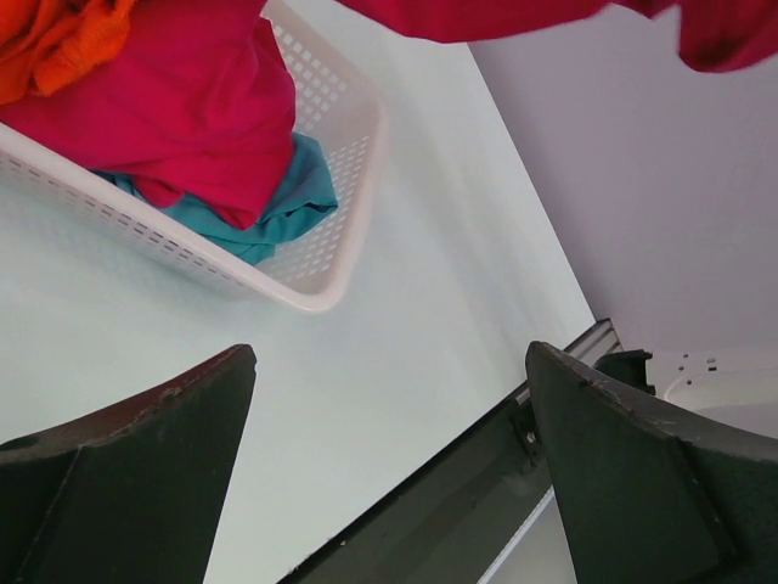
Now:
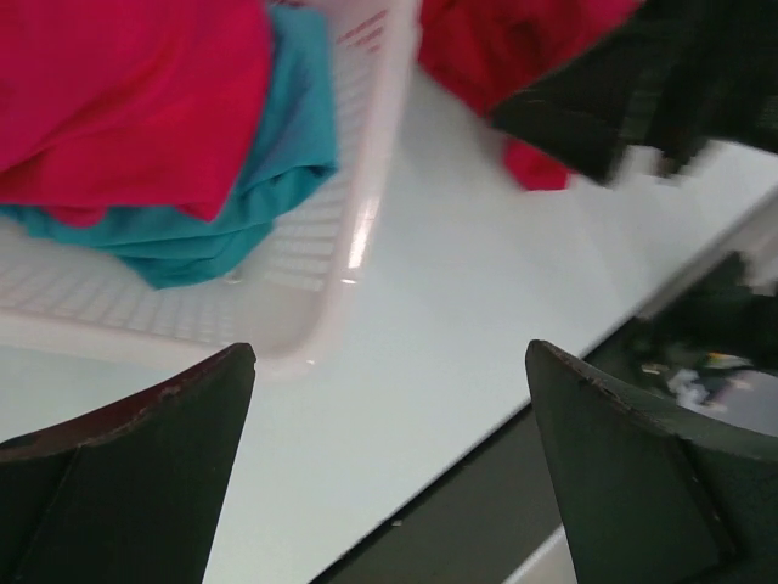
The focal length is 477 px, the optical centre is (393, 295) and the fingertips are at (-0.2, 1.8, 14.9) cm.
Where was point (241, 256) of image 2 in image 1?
[254, 261]
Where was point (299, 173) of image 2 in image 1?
[307, 210]
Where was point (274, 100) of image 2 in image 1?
[290, 174]
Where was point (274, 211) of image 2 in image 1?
[282, 236]
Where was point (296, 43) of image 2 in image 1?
[305, 147]
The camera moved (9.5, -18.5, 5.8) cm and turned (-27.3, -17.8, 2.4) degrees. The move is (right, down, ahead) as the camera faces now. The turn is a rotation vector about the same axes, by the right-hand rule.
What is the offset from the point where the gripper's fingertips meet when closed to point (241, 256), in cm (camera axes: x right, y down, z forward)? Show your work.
In image 1: (254, 261)
Lens distortion: small
With the camera's turn undone = (254, 261) rotated by (27.3, 17.8, -2.4) degrees = (392, 14)
Parallax in y = 14 - 256 = -242 px
Pixels from centre = 14 - 295 = -281 px
Depth = (focal length * move down - pixels from centre * move ahead) / parallax = (477 * (-18.5) - (-281) * 5.8) / (-242) = (-8824.5 - (-1629.8)) / (-242) = -7194.7 / (-242) = 29.7 cm
Right of the camera = (x - centre x) * depth / focal length = (241 - 393) * 29.7 / 477 = -9.5 cm
Down from the camera = (y - centre y) * depth / focal length = (256 - 295) * 29.7 / 477 = -2.4 cm
Offset = (right, down, depth) - fingertips = (-9.5, -2.4, 29.7) - (-0.2, 1.8, 14.9) = (-9.3, -4.2, 14.8) cm
Would closing now pinch that exact spot? no
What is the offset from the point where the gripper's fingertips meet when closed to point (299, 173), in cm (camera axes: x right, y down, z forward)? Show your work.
In image 1: (307, 210)
Lens distortion: small
With the camera's turn undone = (307, 210) rotated by (27.3, 17.8, -2.4) degrees = (447, -67)
Parallax in y = -67 - 173 = -240 px
Pixels from centre = -67 - 295 = -362 px
Depth = (focal length * move down - pixels from centre * move ahead) / parallax = (477 * (-18.5) - (-362) * 5.8) / (-240) = (-8824.5 - (-2099.6)) / (-240) = -6724.9 / (-240) = 28.0 cm
Right of the camera = (x - centre x) * depth / focal length = (299 - 393) * 28.0 / 477 = -5.5 cm
Down from the camera = (y - centre y) * depth / focal length = (173 - 295) * 28.0 / 477 = -7.2 cm
Offset = (right, down, depth) - fingertips = (-5.5, -7.2, 28.0) - (-0.2, 1.8, 14.9) = (-5.3, -9.0, 13.1) cm
Would closing now pinch that exact spot? no
